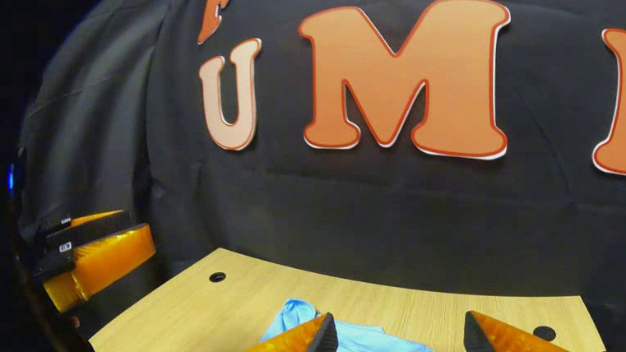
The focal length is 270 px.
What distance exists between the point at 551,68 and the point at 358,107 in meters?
0.33

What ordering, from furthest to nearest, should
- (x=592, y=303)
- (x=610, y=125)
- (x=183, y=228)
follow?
(x=183, y=228) > (x=592, y=303) > (x=610, y=125)

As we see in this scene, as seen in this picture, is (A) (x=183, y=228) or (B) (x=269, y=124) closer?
(B) (x=269, y=124)

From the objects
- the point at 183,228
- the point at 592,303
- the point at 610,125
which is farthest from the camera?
the point at 183,228

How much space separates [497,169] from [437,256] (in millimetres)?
233

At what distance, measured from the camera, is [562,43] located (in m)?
0.21

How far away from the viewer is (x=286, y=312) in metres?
0.48

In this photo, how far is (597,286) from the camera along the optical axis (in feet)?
0.84

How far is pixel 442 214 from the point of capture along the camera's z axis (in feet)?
1.35

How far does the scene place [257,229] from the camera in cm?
70.1

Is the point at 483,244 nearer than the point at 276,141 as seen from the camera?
Yes

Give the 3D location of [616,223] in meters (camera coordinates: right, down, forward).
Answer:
(0.513, 0.077, 0.215)

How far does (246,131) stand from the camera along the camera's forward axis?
0.61 m

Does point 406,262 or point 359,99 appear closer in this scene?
point 359,99

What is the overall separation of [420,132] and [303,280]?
1.612 ft

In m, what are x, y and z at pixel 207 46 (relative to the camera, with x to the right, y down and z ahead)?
(-0.344, -0.427, 0.645)

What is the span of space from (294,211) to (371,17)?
1.570 feet

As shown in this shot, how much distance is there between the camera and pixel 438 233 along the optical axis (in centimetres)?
43.0

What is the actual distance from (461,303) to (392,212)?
0.28m

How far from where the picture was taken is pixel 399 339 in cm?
36.5

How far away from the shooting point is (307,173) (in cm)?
53.7

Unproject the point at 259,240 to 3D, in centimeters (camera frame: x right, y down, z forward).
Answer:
(-15.8, 19.7, 71.6)

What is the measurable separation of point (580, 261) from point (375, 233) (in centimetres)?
43.8
